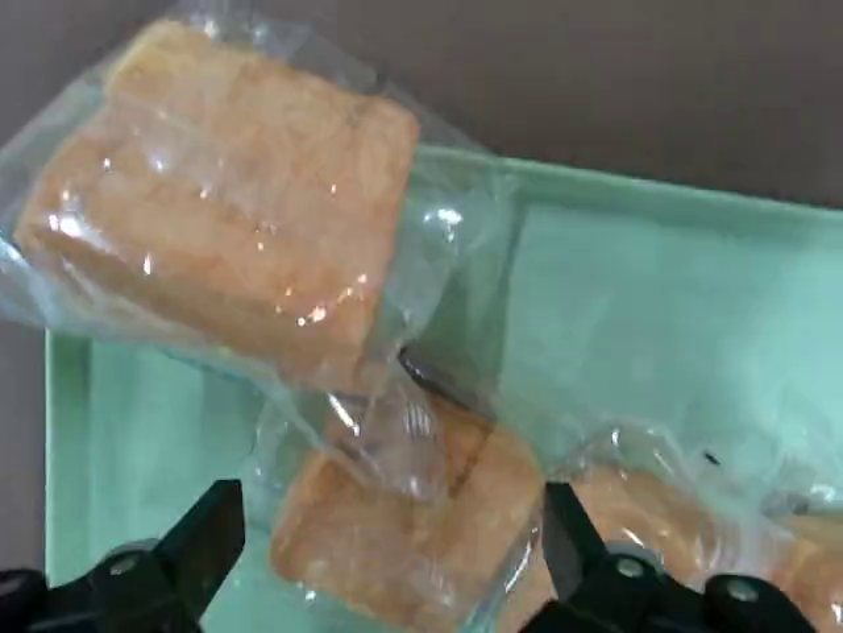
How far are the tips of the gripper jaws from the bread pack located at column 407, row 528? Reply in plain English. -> 1.5 centimetres from the fingertips.
